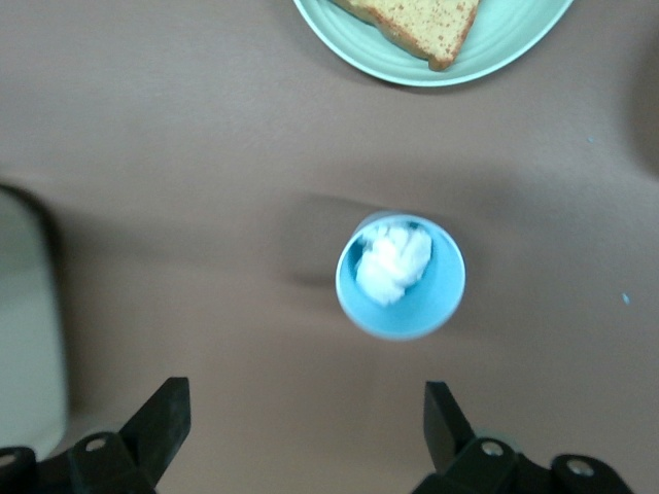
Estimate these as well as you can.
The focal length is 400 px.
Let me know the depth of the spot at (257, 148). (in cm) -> It's about 30.1cm away.
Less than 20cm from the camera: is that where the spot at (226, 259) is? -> no
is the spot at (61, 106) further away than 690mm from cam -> no
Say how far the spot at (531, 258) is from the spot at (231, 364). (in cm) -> The distance is about 26.8cm.
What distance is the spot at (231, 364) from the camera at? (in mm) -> Its depth is about 352mm.
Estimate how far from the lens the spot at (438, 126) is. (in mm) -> The spot at (438, 126) sits about 292mm away.
